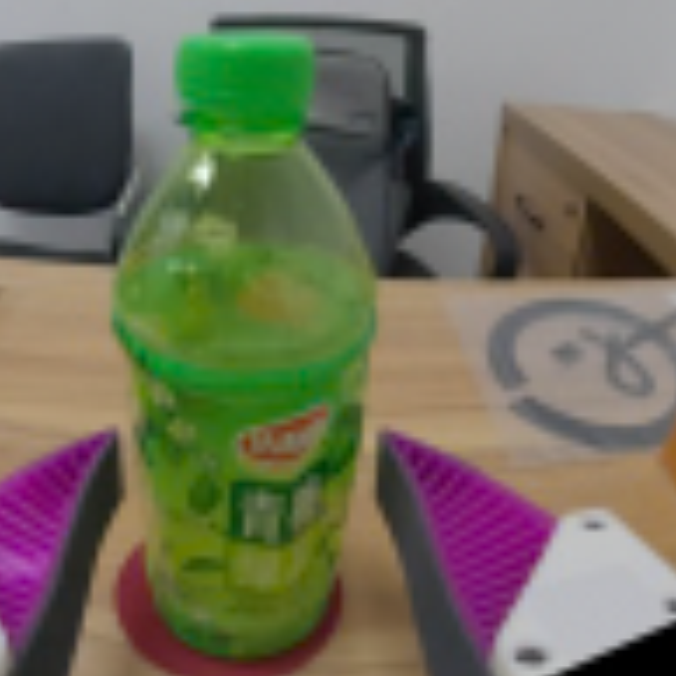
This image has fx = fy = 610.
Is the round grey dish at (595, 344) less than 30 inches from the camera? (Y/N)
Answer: Y.
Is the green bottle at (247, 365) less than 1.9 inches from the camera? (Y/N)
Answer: N.
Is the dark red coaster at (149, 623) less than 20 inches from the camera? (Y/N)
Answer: Y.
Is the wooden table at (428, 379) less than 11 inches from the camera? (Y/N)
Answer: N.
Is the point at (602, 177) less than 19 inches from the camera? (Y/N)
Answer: N.
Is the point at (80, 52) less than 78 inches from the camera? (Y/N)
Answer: Y.
